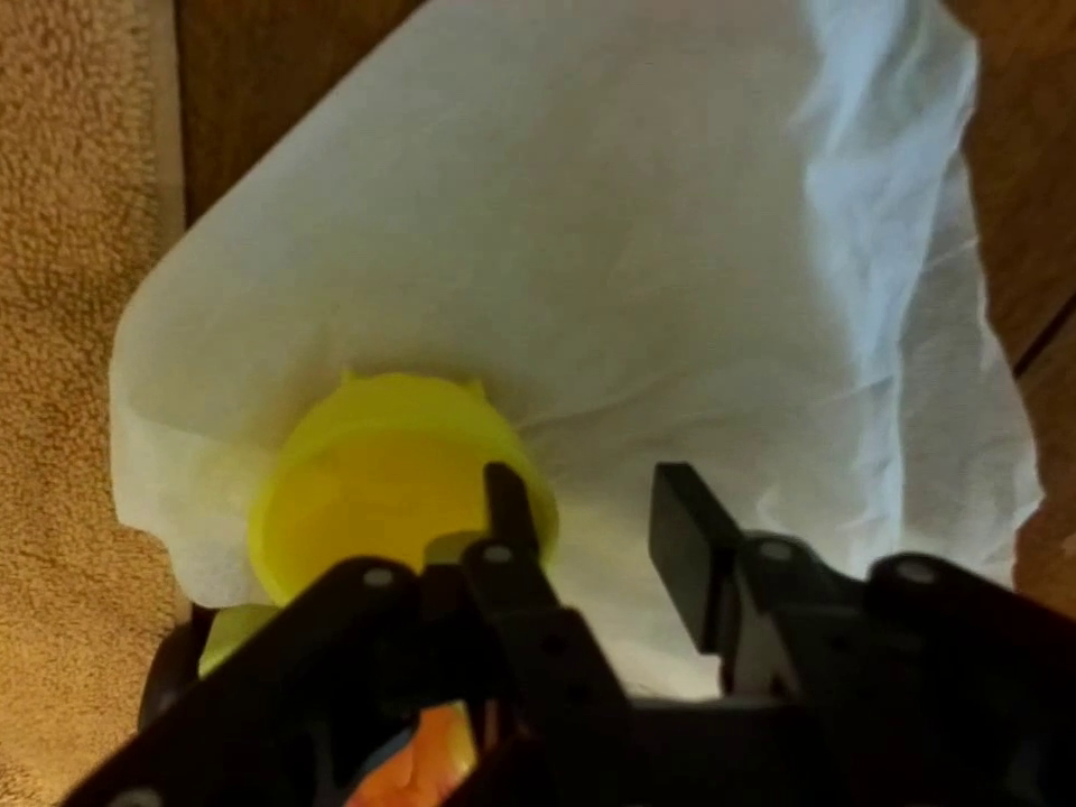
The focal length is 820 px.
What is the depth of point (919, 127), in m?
0.143
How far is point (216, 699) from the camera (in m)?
0.095
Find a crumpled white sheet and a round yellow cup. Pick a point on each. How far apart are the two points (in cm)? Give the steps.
Crumpled white sheet: pixel (595, 247), depth ~ 15.8 cm
Round yellow cup: pixel (365, 494), depth ~ 16.8 cm
Gap across the image ~ 6.6 cm
Depth gap = 16.8 - 15.8 = 1.0 cm
Total distance = sqrt(gap across the image**2 + depth gap**2) = sqrt(6.6**2 + 1.0**2) = 6.7 cm
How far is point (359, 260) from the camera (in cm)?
16.1
